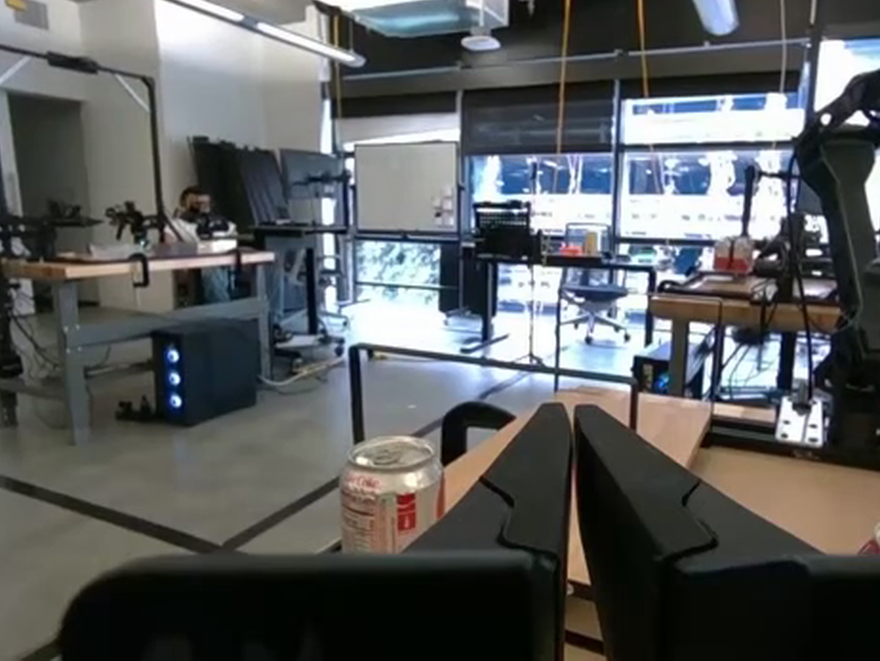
Sideways adjustment for the silver-and-red can?
A: 8.4 centimetres left
B: 8.4 centimetres right
A

The silver-and-red can: still ahead of the fingertips after they advance 11 centimetres in the direction they face?
A: Yes
B: No
A

